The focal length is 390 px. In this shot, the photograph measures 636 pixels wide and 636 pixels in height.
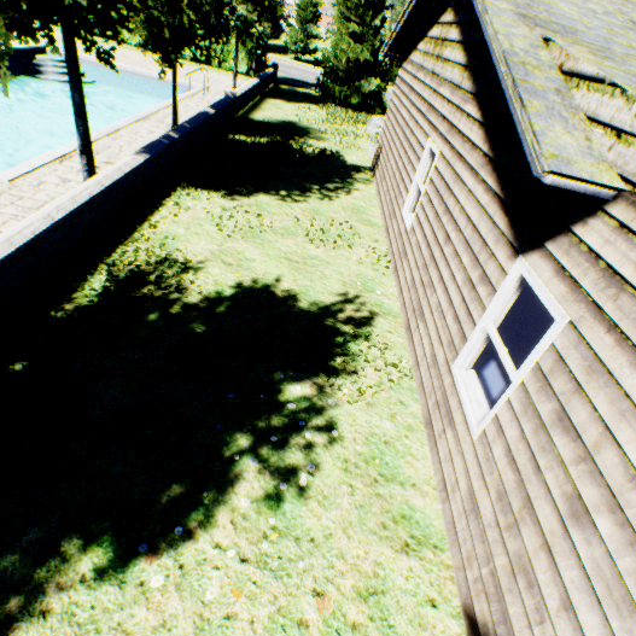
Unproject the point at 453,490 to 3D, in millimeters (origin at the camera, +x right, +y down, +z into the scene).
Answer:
(1457, 1862, 4125)

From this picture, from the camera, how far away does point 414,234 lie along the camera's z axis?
294 inches

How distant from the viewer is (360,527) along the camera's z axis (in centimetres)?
395

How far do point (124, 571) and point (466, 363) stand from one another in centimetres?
398

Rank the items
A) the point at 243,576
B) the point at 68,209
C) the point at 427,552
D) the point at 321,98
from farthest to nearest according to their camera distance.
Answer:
the point at 321,98 > the point at 68,209 > the point at 427,552 > the point at 243,576

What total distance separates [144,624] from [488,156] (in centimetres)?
605

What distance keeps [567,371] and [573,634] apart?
168 centimetres

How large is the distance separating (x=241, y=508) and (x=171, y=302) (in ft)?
11.4

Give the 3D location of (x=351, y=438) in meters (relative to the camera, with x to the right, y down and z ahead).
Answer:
(0.42, 1.51, 4.80)

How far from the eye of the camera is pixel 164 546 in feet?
11.3

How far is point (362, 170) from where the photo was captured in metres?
14.2

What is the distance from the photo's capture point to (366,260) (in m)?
8.70

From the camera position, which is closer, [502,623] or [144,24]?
[502,623]

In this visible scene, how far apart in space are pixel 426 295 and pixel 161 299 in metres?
4.20

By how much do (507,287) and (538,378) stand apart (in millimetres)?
1096

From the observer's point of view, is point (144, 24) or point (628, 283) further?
point (144, 24)

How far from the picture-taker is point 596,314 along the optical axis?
2.73 metres

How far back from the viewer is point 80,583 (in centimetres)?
310

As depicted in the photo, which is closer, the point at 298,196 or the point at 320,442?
the point at 320,442

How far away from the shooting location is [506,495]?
327 cm

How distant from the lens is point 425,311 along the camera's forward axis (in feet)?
19.8

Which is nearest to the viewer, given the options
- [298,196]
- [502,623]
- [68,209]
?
[502,623]

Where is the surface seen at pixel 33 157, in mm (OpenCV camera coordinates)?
(-10176, -5725, 13929)
